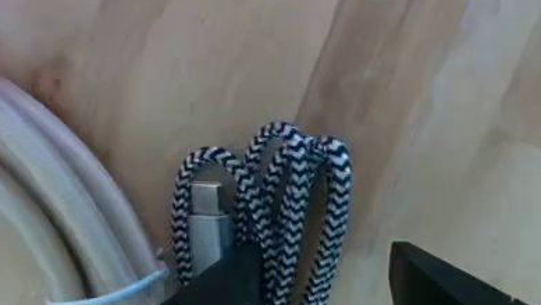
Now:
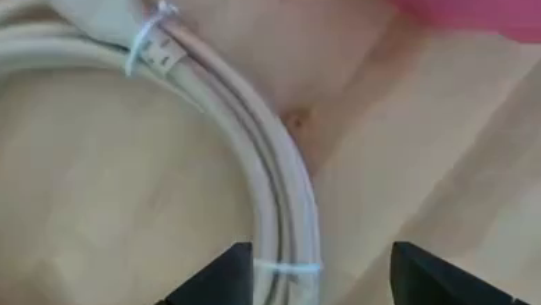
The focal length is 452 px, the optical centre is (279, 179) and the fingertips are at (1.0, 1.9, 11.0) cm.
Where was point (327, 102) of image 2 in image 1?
[89, 32]
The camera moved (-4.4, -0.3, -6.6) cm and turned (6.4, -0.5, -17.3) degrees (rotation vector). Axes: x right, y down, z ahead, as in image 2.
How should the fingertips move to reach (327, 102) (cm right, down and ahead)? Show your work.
Same point in image 1: (89, 32)
Lens distortion: small
Corrected for the turn = (89, 32) rotated by (-6.4, 0.5, 17.3) degrees = (143, 39)
Parallax in x = 143 - 327 = -184 px
Pixels from centre = 143 - 279 = -136 px
Depth = (focal length * move right - pixels from centre * move ahead) / parallax = (452 * (-4.4) - (-136) * (-6.6)) / (-184) = (-1988.8 - 897.6) / (-184) = -2886.4 / (-184) = 15.7 cm
Right of the camera = (x - centre x) * depth / focal length = (327 - 279) * 15.7 / 452 = 1.7 cm
Down from the camera = (y - centre y) * depth / focal length = (102 - 179) * 15.7 / 452 = -2.7 cm
From the fingertips = (right, down, depth) - fingertips = (1.7, -2.7, 15.7) - (1.0, 1.9, 11.0) = (0.7, -4.6, 4.7) cm
Between the fingers? no
